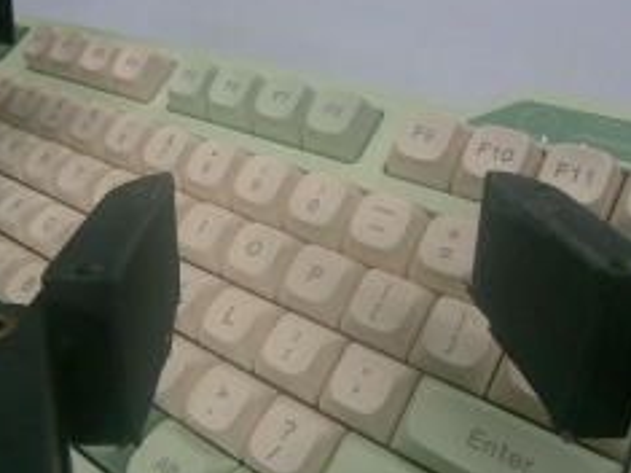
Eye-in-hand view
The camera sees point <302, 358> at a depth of 137 mm.
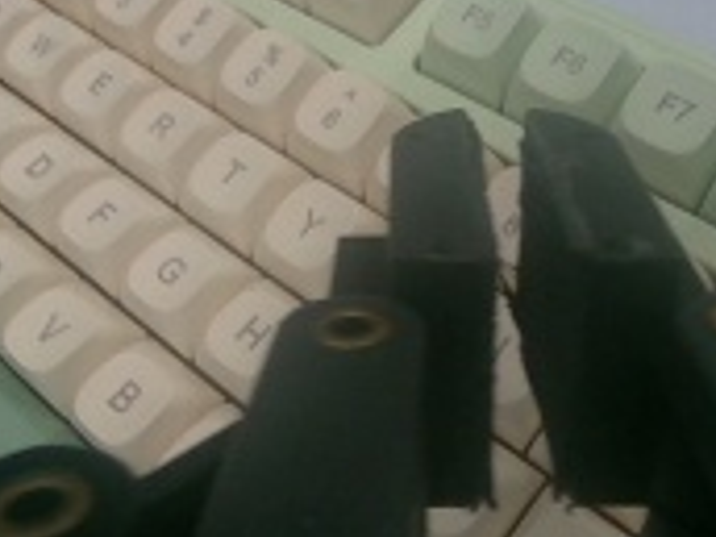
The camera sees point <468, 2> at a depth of 154 mm.
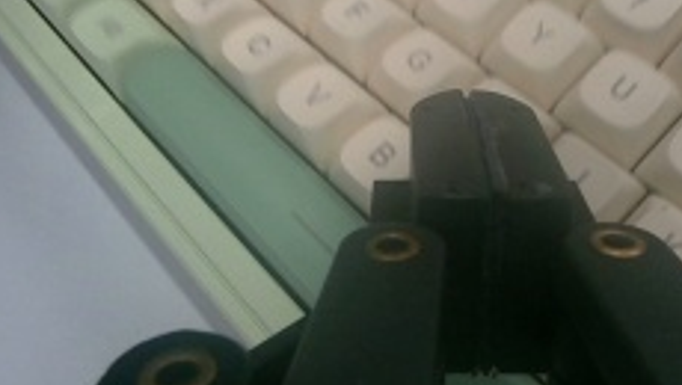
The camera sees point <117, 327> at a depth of 146 mm.
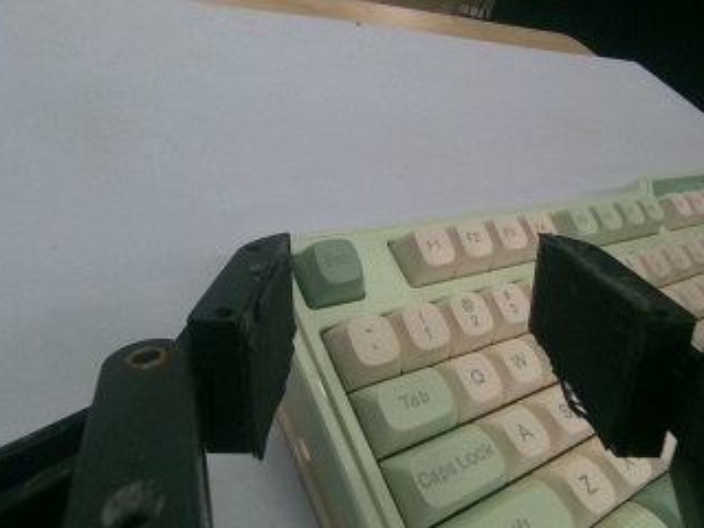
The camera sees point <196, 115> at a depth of 234 mm.
